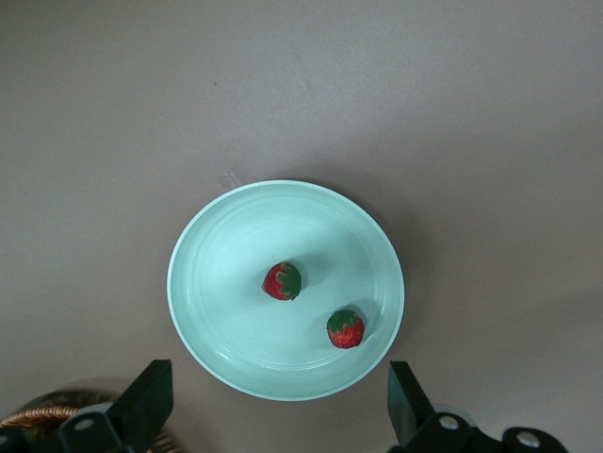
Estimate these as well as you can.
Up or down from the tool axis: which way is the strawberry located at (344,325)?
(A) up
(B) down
B
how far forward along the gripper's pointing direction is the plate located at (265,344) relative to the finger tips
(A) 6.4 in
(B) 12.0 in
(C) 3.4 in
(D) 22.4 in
A
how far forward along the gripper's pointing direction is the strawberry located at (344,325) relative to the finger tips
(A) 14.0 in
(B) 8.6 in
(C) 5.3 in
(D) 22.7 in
C
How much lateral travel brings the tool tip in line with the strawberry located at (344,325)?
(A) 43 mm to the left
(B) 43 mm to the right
B
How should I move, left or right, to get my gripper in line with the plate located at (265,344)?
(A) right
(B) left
B
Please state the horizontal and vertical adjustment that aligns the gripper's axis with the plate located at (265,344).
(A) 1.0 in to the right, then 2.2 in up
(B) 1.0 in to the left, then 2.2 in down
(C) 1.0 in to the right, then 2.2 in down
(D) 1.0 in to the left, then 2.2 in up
B
